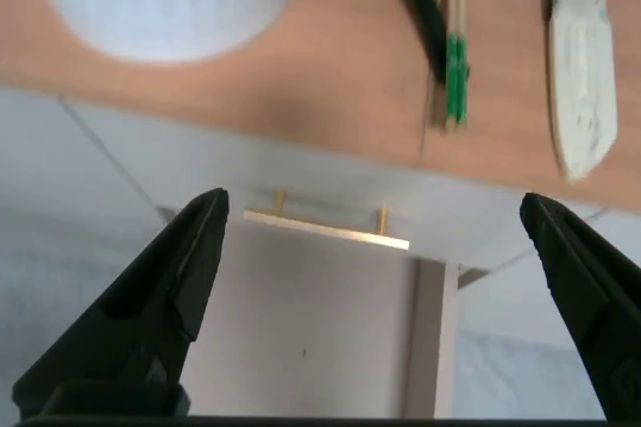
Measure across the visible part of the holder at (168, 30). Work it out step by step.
True span: about 11.5 cm
Edge pixels: (71, 30), (261, 30)
Span in the image = 261 - 71 = 190 px
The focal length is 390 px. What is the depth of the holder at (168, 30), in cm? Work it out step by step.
Distance = focal length * true span / span in the image = 390 * 11.5 / 190 = 23.6 cm
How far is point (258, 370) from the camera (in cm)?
55.3
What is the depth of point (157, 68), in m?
0.247
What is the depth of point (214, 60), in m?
0.256
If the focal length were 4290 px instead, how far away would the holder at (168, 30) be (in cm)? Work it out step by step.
Distance = focal length * true span / span in the image = 4290 * 11.5 / 190 = 259.7 cm
